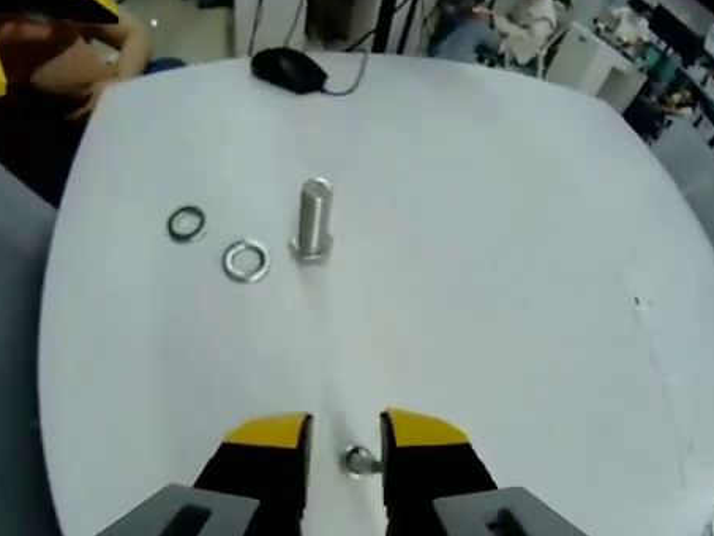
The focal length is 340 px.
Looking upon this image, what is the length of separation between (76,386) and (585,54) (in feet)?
11.094

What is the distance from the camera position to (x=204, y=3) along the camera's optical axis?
7.686 feet

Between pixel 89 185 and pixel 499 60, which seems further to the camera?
pixel 499 60

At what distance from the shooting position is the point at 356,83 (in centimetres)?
39.5

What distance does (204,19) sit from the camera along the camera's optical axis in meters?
2.225

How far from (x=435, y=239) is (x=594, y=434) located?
0.762 feet

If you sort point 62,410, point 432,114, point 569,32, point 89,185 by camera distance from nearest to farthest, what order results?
point 62,410
point 89,185
point 432,114
point 569,32

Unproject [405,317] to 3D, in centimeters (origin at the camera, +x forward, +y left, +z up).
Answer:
(24.0, -3.5, -3.5)

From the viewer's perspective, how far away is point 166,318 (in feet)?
0.672

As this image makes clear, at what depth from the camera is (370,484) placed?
0.176 metres

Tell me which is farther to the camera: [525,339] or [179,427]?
[525,339]

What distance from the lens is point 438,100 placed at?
41.4cm

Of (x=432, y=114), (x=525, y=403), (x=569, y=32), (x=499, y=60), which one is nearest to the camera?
(x=525, y=403)

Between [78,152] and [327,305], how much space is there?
33.6 centimetres

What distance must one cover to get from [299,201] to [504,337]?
202 mm

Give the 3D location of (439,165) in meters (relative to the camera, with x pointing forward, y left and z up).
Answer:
(0.336, -0.089, 0.108)

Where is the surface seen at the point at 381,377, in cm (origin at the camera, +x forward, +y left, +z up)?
(21.4, -1.7, -7.2)

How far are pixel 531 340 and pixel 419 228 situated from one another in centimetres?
13.6

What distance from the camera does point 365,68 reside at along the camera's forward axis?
16.85 inches

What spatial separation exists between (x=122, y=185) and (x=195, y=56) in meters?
2.278

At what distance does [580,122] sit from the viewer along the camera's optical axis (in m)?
0.518

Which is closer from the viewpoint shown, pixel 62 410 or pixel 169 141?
pixel 62 410

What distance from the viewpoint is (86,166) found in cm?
25.8
